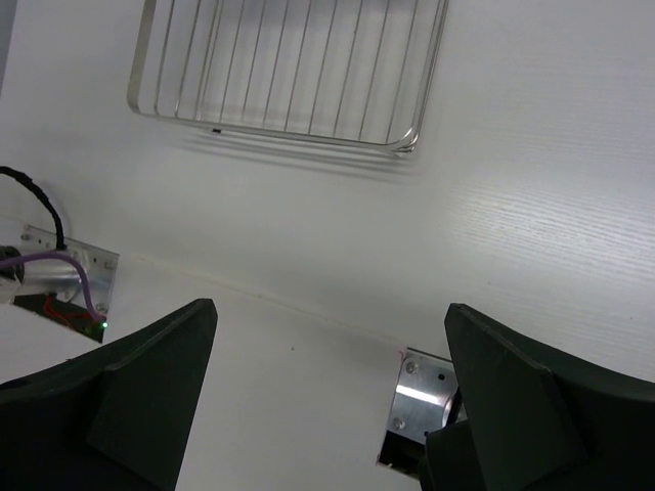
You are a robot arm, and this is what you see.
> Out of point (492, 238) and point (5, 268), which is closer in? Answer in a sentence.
When point (492, 238) and point (5, 268) are compared by distance to the camera, the closer is point (492, 238).
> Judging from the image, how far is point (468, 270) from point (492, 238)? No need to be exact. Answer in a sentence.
Measured in 3D, the distance from point (468, 270) to point (492, 238) is 39 mm.
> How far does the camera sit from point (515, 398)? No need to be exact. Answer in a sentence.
The estimated depth of point (515, 398) from the camera is 92 mm.
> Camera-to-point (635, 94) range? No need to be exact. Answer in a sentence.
The camera depth at point (635, 94) is 358 mm.
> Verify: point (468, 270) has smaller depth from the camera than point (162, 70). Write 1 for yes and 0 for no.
1
